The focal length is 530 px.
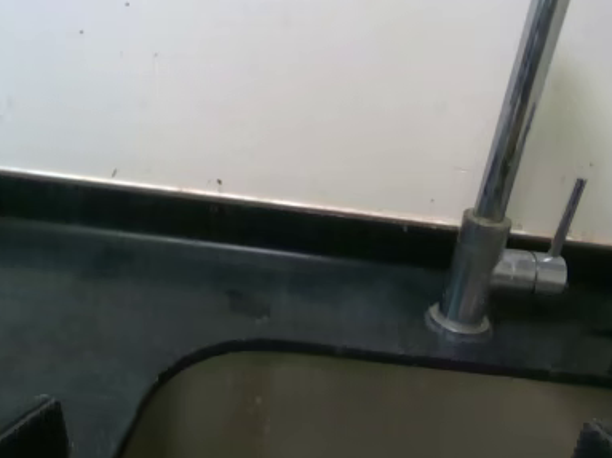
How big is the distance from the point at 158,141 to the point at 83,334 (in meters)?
0.199

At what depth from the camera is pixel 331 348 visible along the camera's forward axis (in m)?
0.389

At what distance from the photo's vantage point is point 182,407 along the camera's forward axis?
0.358m

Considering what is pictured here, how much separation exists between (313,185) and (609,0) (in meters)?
0.292

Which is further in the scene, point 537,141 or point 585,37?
point 537,141

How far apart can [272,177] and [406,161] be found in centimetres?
12.7

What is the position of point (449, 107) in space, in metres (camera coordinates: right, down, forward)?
(0.129, -0.108, 0.470)

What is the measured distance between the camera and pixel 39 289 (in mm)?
422

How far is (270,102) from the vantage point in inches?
18.75

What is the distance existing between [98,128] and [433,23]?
1.031 feet

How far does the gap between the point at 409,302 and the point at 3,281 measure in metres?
0.338

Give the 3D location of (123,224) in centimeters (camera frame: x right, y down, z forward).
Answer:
(-17.6, -0.4, 51.1)

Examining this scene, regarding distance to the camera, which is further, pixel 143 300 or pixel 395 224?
pixel 395 224

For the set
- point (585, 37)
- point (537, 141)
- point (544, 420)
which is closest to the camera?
point (544, 420)

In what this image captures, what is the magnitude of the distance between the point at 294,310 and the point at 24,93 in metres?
0.316

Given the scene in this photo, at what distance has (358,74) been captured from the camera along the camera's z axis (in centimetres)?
46.3

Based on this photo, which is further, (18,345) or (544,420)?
(544,420)

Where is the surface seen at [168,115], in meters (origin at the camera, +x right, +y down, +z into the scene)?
(-0.125, -0.103, 0.486)

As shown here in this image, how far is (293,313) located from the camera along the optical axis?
42.2cm

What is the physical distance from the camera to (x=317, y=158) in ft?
1.619

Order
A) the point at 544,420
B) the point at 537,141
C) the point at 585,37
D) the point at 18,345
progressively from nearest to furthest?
the point at 18,345 < the point at 544,420 < the point at 585,37 < the point at 537,141

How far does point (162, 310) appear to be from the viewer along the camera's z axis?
0.411 metres

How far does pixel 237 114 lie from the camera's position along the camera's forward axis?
48.2cm
